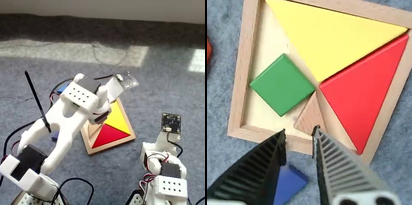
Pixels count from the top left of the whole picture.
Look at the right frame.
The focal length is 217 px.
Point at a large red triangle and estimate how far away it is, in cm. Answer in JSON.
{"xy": [365, 93], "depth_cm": 16.0}
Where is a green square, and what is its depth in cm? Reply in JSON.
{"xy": [282, 84], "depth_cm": 16.0}
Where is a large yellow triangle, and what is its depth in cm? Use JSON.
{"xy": [331, 35], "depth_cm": 14.7}
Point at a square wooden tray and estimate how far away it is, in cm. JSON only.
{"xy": [238, 85], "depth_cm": 16.6}
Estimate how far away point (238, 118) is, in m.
0.174
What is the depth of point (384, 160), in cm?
18.9
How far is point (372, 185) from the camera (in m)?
0.081
